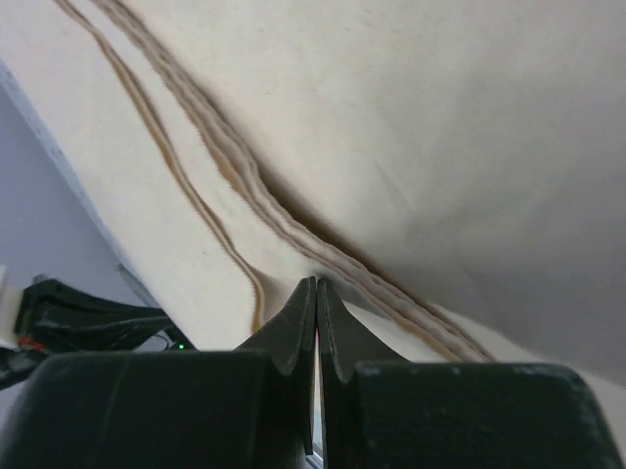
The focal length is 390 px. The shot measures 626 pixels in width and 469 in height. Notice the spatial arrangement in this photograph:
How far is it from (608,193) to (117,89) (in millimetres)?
207

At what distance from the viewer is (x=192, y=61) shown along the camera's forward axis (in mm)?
153

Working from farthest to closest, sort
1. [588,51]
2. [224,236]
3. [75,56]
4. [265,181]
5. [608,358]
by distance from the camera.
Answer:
[75,56] → [224,236] → [265,181] → [608,358] → [588,51]

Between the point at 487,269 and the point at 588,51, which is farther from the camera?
the point at 487,269

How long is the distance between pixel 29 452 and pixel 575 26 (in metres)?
0.094

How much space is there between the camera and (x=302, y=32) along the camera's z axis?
0.353 feet

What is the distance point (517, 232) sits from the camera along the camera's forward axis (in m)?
0.096

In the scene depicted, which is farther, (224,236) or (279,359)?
(224,236)

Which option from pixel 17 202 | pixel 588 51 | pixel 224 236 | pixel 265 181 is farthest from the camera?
pixel 17 202

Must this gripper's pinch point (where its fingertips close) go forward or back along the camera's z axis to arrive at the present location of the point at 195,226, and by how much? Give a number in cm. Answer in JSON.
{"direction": "forward", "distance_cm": 4.9}

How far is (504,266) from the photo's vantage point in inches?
4.11

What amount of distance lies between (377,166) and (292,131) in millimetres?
35

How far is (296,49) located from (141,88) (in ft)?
0.331

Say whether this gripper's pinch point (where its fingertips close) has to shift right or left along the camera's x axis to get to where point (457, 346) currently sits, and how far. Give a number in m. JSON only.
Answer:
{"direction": "right", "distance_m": 0.047}

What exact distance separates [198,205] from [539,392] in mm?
172

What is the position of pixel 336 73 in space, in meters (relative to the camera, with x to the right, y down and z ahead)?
(0.004, -0.047, 0.107)

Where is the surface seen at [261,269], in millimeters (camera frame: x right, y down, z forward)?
(-27, 13, 173)

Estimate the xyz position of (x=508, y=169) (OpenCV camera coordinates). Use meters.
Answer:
(0.044, -0.017, 0.090)

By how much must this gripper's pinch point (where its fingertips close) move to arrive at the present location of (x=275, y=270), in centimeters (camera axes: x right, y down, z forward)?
(-1.8, -0.5, 1.6)

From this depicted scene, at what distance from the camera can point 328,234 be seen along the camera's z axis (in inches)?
5.80

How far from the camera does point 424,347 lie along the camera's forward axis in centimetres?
13.7

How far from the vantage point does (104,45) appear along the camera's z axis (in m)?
0.185

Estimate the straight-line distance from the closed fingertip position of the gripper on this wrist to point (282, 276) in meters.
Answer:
0.022

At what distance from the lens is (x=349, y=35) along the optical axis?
98mm

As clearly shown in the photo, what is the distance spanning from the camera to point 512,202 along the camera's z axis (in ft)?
0.307

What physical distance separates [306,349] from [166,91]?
130 mm
